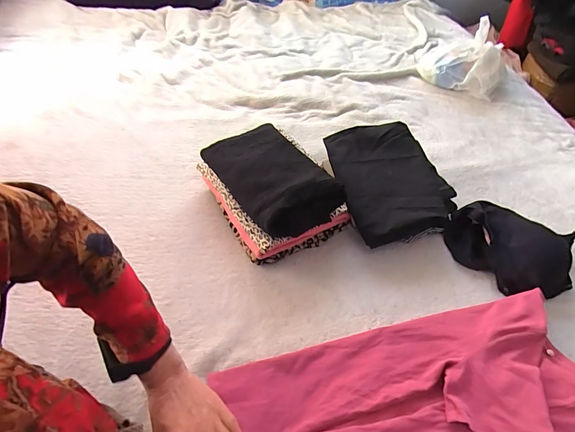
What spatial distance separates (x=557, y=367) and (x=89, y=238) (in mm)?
657

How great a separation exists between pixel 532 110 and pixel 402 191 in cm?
57.4

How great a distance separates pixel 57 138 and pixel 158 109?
237mm

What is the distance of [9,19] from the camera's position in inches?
40.38

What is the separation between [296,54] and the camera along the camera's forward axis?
3.410 feet

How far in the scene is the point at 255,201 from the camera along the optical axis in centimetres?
55.7

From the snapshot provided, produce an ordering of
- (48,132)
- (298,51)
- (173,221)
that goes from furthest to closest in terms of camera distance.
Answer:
(298,51) → (48,132) → (173,221)

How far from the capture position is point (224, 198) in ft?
2.048

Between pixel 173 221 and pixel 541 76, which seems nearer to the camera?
pixel 173 221

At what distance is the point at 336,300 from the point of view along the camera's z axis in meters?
0.580

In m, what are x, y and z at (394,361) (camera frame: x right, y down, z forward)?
(0.162, 0.219, 0.514)

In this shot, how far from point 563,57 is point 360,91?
2.595 ft

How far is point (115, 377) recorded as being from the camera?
43.7cm

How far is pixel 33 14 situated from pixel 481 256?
141.2cm

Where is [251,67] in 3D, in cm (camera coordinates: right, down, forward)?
(-10.2, -42.8, 97.9)

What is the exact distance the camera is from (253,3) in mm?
1217

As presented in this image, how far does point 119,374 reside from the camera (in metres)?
0.433

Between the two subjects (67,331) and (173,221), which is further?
(173,221)

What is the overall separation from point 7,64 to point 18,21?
0.201m

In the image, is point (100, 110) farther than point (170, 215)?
Yes

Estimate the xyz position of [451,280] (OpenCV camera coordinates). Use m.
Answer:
(0.297, 0.116, 0.614)

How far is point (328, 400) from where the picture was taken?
1.582 ft

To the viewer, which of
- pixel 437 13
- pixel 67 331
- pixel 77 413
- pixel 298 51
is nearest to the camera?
pixel 77 413
